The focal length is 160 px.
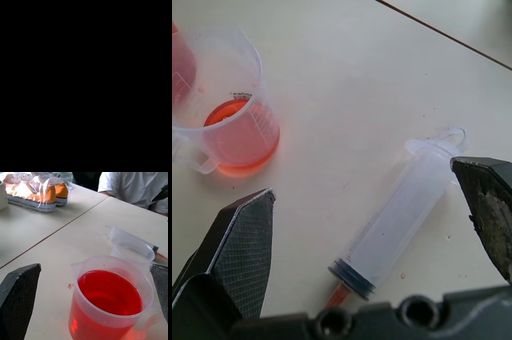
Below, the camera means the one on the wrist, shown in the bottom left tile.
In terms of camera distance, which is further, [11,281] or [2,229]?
[2,229]

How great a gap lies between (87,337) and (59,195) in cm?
46.2

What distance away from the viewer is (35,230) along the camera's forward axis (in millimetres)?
423

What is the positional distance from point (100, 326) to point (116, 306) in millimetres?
72

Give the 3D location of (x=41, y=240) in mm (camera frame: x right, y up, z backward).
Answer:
(-108, 39, -394)

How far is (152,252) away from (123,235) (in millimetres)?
107

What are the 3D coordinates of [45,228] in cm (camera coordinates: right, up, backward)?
(-10.8, 7.9, -44.1)

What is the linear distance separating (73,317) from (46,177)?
455mm

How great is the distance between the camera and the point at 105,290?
238mm

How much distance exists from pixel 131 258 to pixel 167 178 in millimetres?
775

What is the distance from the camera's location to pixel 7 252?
0.339 m

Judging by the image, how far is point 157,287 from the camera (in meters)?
0.095

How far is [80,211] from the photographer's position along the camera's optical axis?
1.831ft

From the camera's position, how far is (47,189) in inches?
18.82

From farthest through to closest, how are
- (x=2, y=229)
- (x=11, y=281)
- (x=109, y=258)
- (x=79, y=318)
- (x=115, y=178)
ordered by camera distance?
(x=115, y=178)
(x=2, y=229)
(x=109, y=258)
(x=79, y=318)
(x=11, y=281)

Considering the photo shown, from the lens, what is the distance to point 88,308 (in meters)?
0.162

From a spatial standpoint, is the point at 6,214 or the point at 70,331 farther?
the point at 6,214

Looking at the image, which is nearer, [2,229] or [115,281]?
[115,281]

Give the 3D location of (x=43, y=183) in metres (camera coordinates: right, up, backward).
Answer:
(-0.126, 0.225, -0.486)

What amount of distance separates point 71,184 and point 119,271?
687mm

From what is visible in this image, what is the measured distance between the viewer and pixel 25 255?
1.127 ft

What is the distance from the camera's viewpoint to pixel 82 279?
0.213 meters

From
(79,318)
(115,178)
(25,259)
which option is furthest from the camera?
(115,178)
